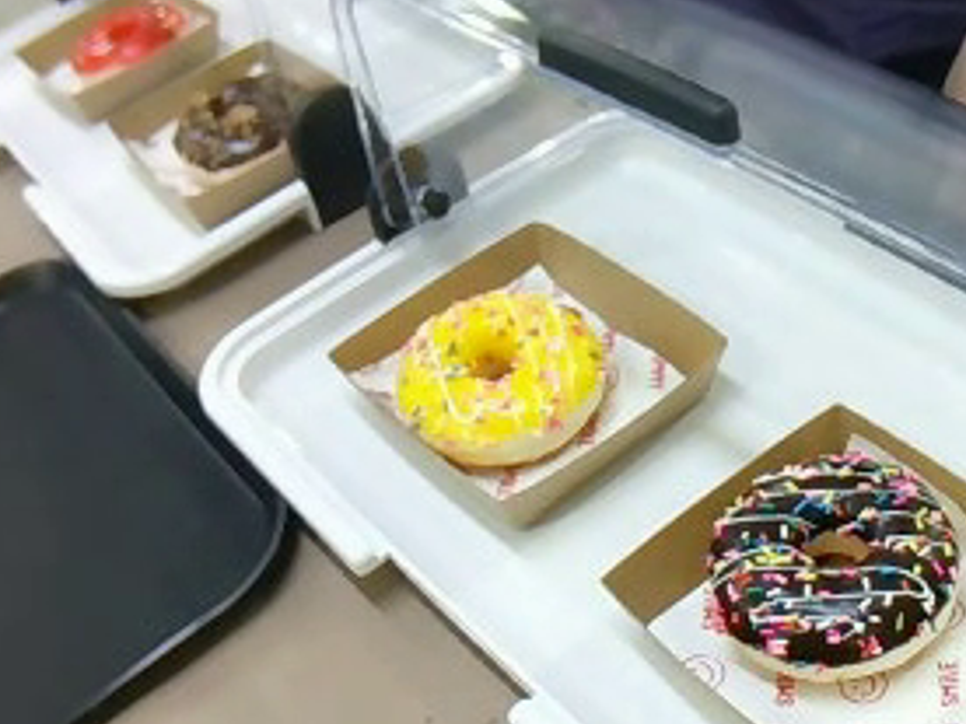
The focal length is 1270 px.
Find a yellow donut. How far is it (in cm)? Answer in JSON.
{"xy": [505, 372], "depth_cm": 56.6}
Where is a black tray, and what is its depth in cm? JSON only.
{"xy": [8, 522], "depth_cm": 57.4}
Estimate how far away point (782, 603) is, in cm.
45.3
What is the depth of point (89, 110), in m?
0.812
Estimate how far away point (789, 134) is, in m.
0.384
